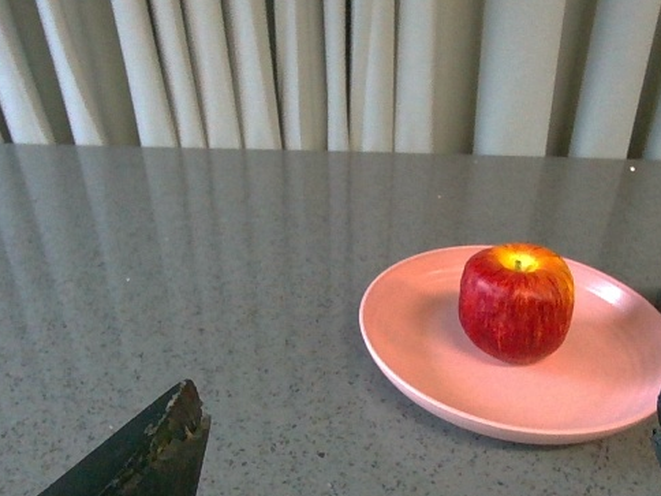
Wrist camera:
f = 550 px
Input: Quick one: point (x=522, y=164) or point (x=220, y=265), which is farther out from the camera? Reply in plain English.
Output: Point (x=522, y=164) is deeper.
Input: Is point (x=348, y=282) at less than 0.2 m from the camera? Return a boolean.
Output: False
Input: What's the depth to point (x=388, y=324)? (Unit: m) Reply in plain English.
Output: Around 0.355 m.
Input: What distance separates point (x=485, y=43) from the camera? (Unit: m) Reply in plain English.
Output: About 0.678 m from the camera.
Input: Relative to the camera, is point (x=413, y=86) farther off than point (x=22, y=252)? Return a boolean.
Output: True
